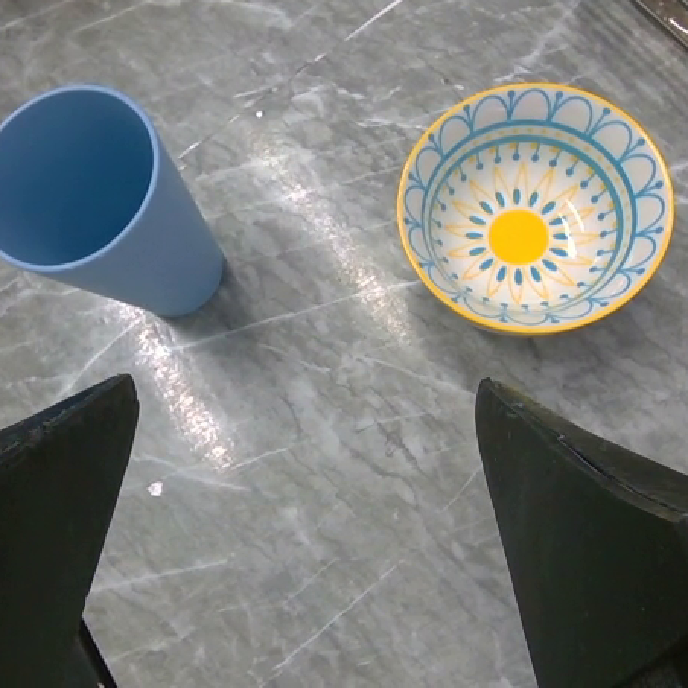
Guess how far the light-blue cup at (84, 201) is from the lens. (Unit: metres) approximately 0.32 m
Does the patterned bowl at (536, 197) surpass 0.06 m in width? yes
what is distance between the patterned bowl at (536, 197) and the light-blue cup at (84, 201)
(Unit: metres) approximately 0.24 m
